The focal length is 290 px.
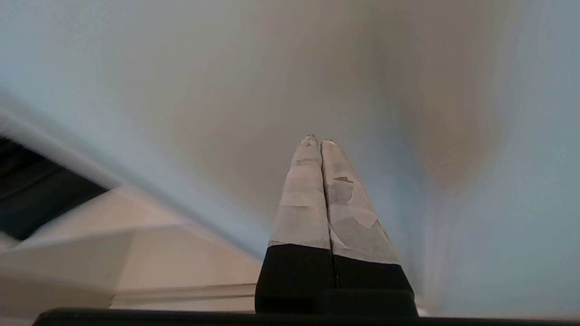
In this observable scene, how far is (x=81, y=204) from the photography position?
0.517 meters

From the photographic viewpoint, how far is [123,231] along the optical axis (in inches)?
17.68

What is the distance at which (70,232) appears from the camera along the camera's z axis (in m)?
0.486

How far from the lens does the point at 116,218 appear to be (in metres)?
0.471

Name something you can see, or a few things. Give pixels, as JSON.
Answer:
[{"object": "frosted door panel", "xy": [226, 91]}]

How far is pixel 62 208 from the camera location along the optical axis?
1.627 feet

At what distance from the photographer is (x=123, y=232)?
0.450 m

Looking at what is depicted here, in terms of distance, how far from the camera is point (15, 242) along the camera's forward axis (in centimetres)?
51.0
